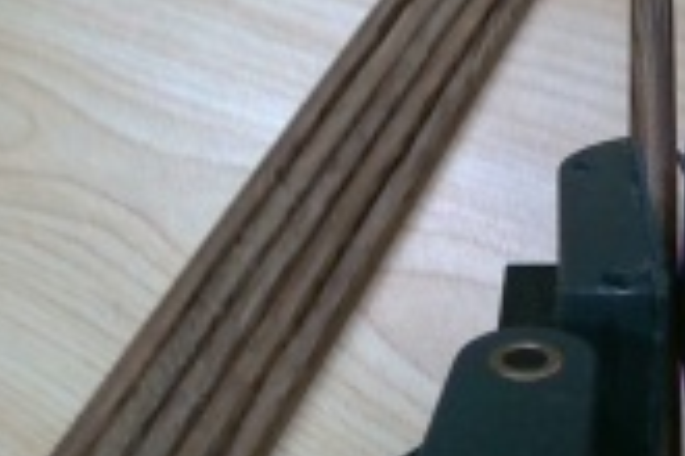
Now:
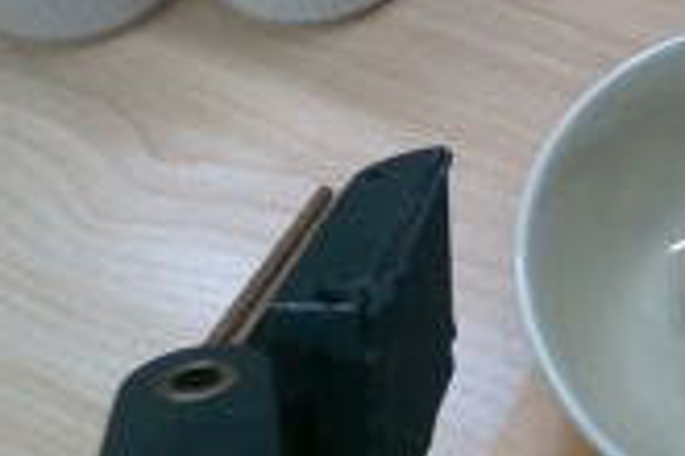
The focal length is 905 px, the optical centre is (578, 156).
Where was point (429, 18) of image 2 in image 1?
out of view
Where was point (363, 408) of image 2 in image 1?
on the gripper
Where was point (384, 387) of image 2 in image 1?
on the gripper
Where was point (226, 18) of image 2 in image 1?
out of view
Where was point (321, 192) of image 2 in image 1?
out of view
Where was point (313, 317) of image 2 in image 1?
on the gripper
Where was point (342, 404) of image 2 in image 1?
on the gripper
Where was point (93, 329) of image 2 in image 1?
out of view
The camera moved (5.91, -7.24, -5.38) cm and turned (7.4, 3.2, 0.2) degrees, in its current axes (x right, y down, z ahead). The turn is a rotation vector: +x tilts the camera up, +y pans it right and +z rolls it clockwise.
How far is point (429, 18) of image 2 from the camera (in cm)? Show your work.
Match in image 1: out of view, so can't triangulate
Estimated depth: about 31.9 cm
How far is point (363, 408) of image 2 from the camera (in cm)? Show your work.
Match in image 1: it moves with the camera, so can't triangulate
Estimated depth: about 7.2 cm
